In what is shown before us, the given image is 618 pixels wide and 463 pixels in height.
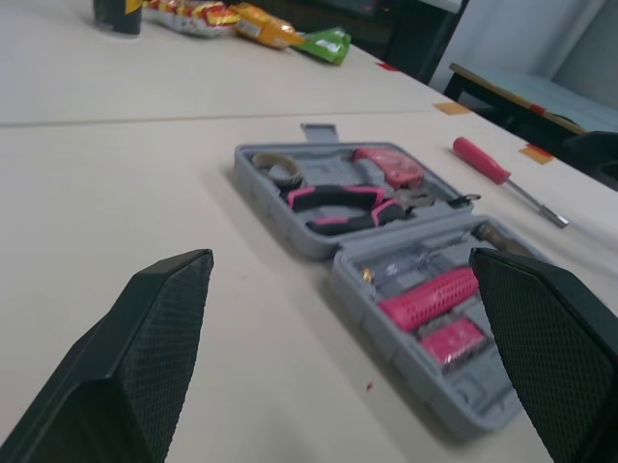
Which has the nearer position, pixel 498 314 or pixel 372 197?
pixel 498 314

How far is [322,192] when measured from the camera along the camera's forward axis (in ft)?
0.904

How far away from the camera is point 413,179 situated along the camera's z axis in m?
0.356

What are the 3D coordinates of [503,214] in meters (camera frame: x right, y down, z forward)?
(0.206, -0.021, 0.409)

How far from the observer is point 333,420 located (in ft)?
0.532

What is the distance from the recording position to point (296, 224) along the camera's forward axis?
0.765 ft

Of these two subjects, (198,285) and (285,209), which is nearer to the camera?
(198,285)

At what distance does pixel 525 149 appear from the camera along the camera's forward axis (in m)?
0.672

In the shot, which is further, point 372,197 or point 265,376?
point 372,197

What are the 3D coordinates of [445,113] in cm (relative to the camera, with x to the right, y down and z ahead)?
(24.0, -21.7, 68.5)

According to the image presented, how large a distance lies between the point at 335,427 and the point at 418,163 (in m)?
0.288

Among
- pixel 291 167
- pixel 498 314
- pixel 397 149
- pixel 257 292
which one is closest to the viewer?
pixel 498 314

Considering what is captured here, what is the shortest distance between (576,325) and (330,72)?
2.129ft

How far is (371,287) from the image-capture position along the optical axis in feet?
0.688

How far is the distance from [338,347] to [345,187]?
0.448 ft

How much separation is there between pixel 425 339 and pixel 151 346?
6.27 inches

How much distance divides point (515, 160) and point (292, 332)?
1.779 ft

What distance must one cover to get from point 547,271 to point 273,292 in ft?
0.499

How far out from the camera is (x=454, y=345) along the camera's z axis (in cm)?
19.6

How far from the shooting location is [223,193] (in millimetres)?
265

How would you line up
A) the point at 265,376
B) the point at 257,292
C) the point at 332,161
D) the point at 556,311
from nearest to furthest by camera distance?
the point at 556,311 → the point at 265,376 → the point at 257,292 → the point at 332,161

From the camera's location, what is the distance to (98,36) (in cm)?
43.8

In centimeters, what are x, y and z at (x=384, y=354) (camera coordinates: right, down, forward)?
(3.7, 6.1, 19.3)
